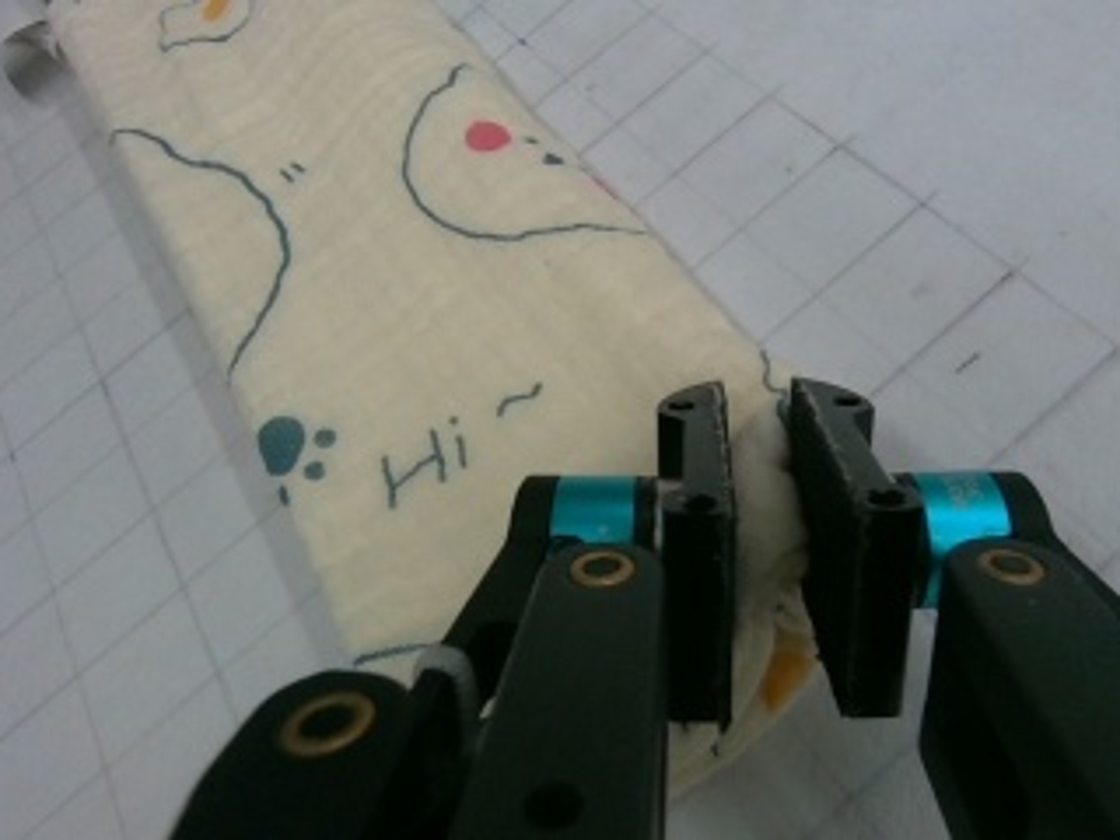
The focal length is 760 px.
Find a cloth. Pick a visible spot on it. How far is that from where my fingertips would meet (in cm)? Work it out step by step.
Where the fingertips would meet: at (737, 477), depth: about 11.2 cm
Cloth: at (460, 323), depth: about 12.2 cm
Forward = object depth - fingertip depth = 12.2 - 11.2 = 1.0 cm
Right of the fingertips: about -4.4 cm
Down from the fingertips: about -2.4 cm
Total distance = sqrt(forward^2 + right^2 + down^2) = sqrt(1.0^2 + (-4.4)^2 + (-2.4)^2) = 5.1 cm
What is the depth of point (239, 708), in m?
0.124
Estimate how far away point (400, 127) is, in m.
0.150
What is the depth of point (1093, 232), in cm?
11.9
